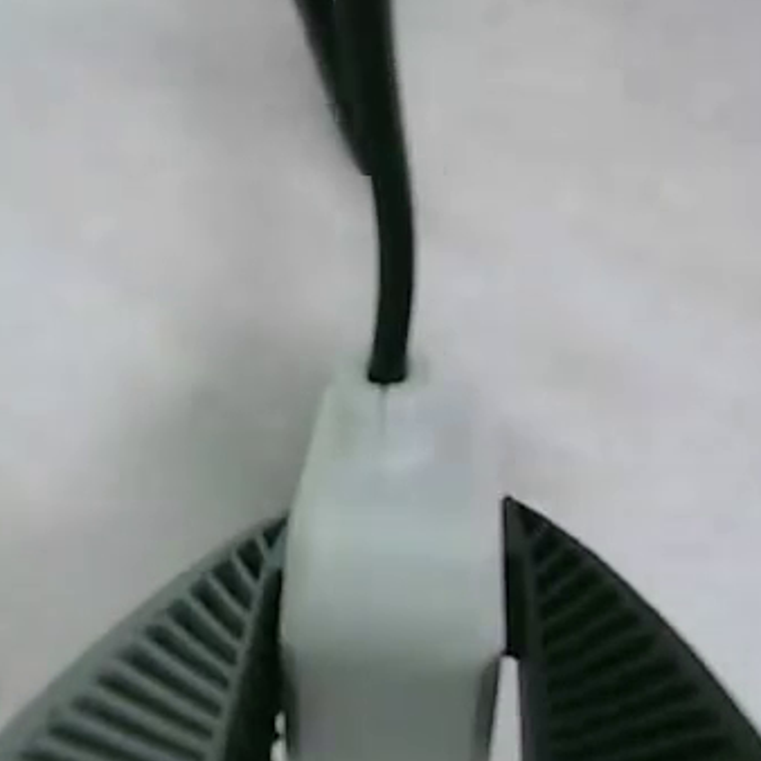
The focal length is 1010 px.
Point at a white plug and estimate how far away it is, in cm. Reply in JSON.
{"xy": [395, 534], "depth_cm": 10.5}
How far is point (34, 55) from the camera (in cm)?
9.7
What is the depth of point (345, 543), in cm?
10.4
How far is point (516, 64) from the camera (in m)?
0.103
